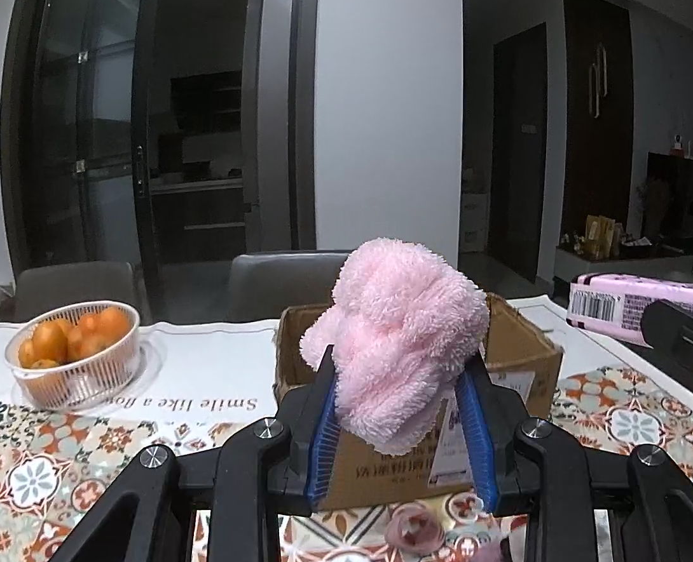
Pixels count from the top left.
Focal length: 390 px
The scene depth at pixel <576, 214> is 93.8 inches.
The photo places pixel <319, 521> at a depth of 12.4 inches.
The distance from the camera to pixel <362, 318> is 3.9 inches.
Measured from the camera, the farther of pixel <194, 482> and pixel <358, 101> is pixel <358, 101>.
The distance from the camera to pixel <407, 3> comes out to 49.0 inches.
The camera sees pixel <96, 435> at a depth of 15.9 inches.
